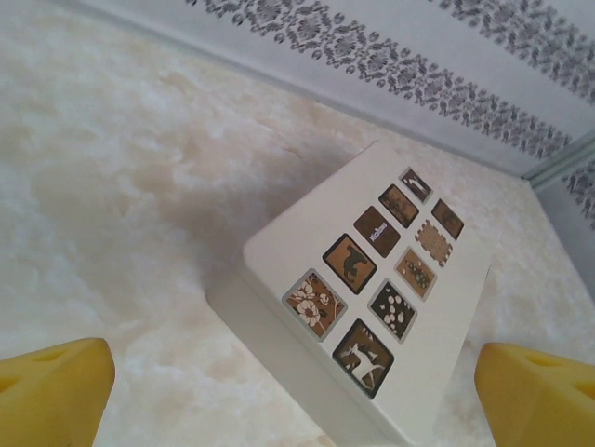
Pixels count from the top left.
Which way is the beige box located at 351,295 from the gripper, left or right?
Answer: right
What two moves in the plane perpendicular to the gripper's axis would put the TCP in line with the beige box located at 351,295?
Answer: right by 4.2 centimeters, down by 9.1 centimeters
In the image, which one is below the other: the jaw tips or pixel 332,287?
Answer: the jaw tips
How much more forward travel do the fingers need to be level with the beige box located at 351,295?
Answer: 15.0 centimeters
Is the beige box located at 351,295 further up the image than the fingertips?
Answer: yes
